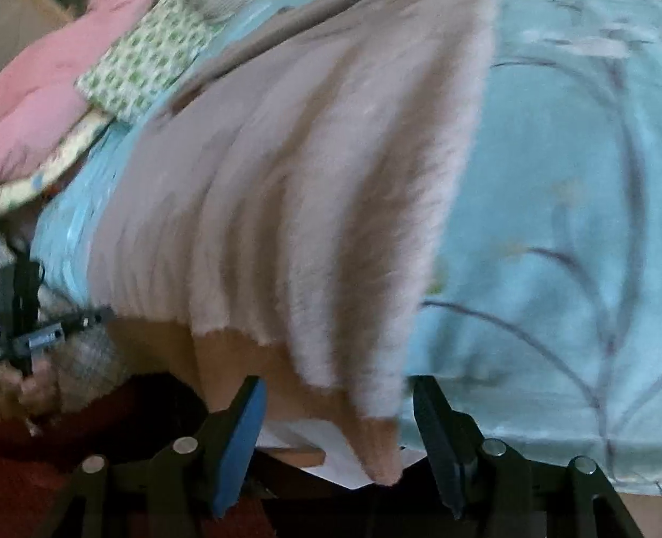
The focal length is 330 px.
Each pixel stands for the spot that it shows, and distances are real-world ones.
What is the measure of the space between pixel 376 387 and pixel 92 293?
17.24 inches

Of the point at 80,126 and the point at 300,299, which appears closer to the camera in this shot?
the point at 300,299

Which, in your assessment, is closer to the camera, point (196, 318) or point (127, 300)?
point (196, 318)

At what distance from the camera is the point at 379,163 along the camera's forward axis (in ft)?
0.29

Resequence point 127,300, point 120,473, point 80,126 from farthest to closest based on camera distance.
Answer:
1. point 80,126
2. point 127,300
3. point 120,473

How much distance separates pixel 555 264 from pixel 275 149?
10.7 centimetres

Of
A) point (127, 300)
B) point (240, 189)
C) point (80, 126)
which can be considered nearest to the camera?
point (240, 189)

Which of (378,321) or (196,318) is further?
(196,318)

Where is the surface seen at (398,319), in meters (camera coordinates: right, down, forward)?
(0.017, 0.013, 0.083)

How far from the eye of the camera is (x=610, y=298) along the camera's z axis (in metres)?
0.06

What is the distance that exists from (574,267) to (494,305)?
25 mm

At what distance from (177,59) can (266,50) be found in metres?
0.53

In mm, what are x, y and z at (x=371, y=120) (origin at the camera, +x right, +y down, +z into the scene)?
(12, -45, 93)

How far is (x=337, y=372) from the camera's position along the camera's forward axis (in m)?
0.10

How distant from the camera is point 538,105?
0.07 m

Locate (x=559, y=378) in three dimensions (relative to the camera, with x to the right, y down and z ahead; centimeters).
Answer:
(6.6, 3.0, 7.5)

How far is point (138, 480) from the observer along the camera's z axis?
61 millimetres

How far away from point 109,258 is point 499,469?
37.0 centimetres

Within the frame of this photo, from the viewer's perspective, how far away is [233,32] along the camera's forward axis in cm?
55.1

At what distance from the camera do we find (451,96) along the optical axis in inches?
3.17

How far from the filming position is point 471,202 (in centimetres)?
8.2

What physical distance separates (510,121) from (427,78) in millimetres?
29

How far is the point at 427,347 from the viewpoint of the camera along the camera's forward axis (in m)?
0.10
